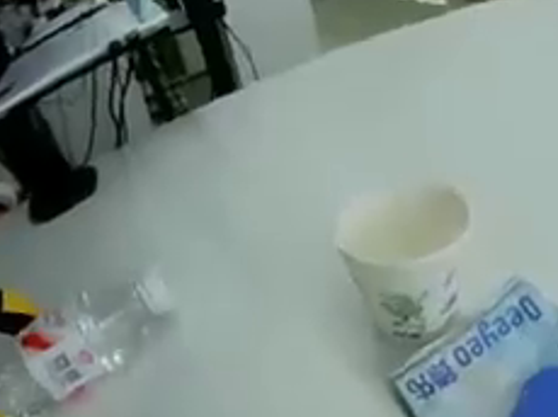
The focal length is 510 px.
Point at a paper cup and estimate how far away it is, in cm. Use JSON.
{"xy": [396, 238], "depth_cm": 29.1}
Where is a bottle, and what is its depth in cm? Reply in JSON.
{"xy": [83, 340], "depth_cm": 29.9}
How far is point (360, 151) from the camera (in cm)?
48.8
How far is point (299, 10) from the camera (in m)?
2.021
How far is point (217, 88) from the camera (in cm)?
75.8
